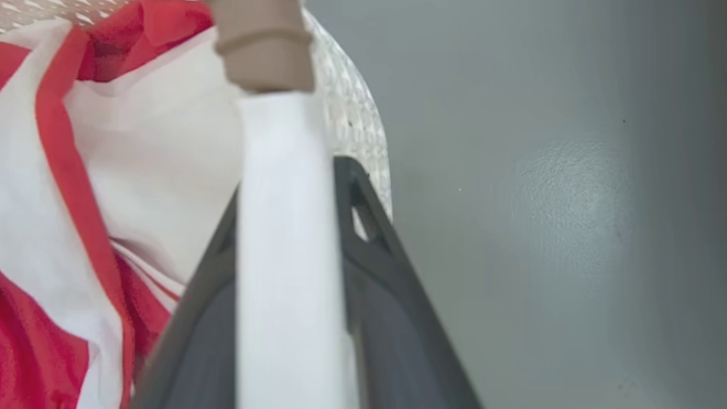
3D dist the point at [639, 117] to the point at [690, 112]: 2.1 centimetres
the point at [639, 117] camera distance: 23.5 centimetres
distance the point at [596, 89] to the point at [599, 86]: 0.2 centimetres
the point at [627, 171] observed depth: 23.7 centimetres
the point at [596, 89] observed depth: 23.5 centimetres
